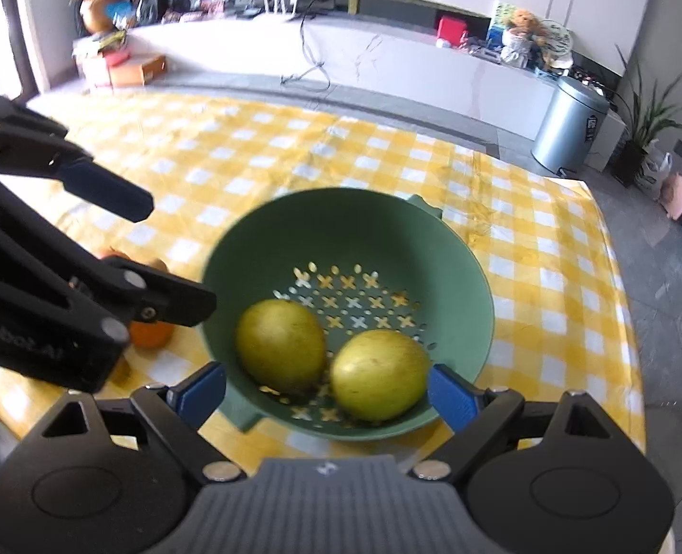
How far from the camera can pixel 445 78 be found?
4.599 feet

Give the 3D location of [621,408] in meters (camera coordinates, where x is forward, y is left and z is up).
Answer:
(0.256, -0.283, -0.129)

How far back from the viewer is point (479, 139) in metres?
1.379

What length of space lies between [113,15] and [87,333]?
8.593 feet

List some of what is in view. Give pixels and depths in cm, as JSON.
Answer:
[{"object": "green colander", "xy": [348, 220], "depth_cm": 29.8}, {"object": "orange", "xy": [151, 335], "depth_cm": 24.9}]

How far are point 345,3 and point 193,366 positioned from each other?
1924 millimetres

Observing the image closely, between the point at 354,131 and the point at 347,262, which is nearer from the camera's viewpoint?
the point at 347,262

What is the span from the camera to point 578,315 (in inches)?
12.62

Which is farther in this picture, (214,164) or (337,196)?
(214,164)

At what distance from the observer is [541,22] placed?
46.02 inches

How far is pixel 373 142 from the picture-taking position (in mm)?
488

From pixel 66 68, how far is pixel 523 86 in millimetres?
3087

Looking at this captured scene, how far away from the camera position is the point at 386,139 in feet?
1.626

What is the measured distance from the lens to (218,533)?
0.037m

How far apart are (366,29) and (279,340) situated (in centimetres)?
165.1

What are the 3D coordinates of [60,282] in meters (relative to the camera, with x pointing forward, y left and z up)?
(0.067, 0.068, -0.001)

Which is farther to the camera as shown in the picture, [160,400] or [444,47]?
[444,47]

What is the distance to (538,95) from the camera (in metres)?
1.288
